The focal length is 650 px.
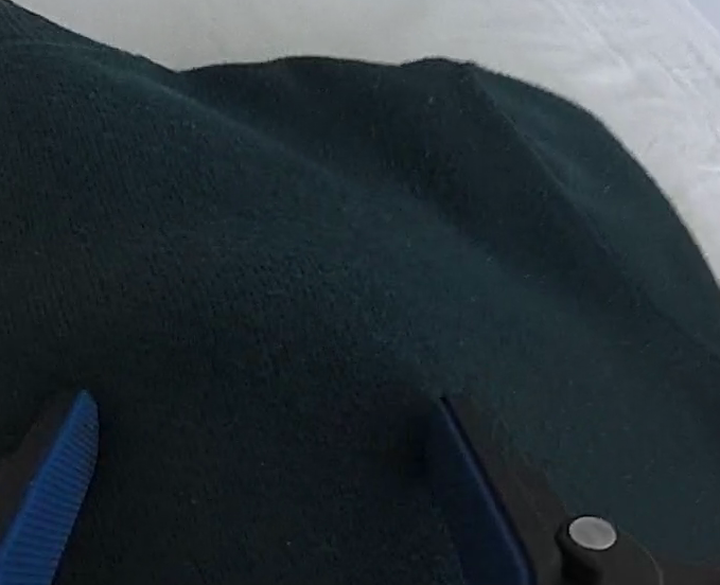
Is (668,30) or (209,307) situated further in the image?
(668,30)

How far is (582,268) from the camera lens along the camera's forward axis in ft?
0.683

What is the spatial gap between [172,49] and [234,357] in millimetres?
153

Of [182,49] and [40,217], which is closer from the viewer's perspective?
[40,217]

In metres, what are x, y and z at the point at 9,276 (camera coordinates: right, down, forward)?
(-0.074, -0.002, 0.124)

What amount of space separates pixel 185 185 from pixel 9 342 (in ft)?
0.179

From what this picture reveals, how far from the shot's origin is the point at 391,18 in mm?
305

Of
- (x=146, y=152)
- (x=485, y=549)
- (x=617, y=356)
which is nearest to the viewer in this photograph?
(x=485, y=549)

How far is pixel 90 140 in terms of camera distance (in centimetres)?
14.3

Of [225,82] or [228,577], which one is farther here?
[225,82]

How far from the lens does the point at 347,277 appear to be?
5.80 inches

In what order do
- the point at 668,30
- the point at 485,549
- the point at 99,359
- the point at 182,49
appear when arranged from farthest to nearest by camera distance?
the point at 668,30 > the point at 182,49 > the point at 99,359 > the point at 485,549

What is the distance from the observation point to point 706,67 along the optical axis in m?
0.485

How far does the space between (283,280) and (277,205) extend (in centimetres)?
2.6

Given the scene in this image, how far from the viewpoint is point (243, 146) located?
0.528 ft

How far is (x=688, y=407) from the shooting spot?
201 millimetres

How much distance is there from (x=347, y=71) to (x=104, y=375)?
0.461 feet

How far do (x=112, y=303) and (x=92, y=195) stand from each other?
29 millimetres

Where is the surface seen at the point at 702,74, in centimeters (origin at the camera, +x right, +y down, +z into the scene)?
(29.3, -17.1, 47.0)

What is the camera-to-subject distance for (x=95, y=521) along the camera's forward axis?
104mm

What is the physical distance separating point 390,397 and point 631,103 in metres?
0.322

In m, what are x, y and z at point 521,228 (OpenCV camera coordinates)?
(0.053, -0.020, 0.206)

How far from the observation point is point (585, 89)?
35.4cm
